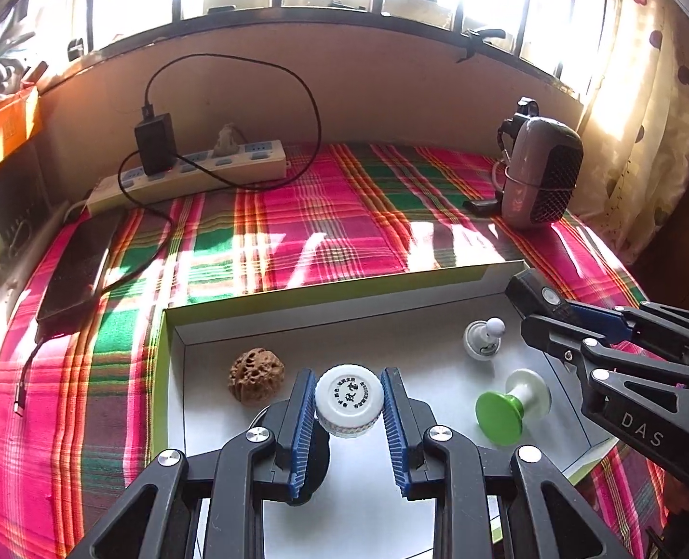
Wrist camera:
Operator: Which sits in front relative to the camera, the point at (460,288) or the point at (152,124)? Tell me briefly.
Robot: The point at (460,288), it seems.
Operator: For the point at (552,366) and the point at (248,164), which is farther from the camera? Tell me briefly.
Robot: Looks like the point at (248,164).
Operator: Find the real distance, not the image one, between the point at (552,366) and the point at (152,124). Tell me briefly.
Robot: My estimate is 43.5 cm.
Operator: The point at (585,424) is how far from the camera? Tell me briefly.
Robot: Looks like 13.3 cm.
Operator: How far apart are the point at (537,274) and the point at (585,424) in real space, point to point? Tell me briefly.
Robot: My estimate is 11.2 cm.
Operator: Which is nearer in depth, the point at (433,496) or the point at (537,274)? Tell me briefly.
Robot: the point at (433,496)
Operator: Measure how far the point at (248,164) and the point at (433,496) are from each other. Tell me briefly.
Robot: Roughly 32.7 cm.
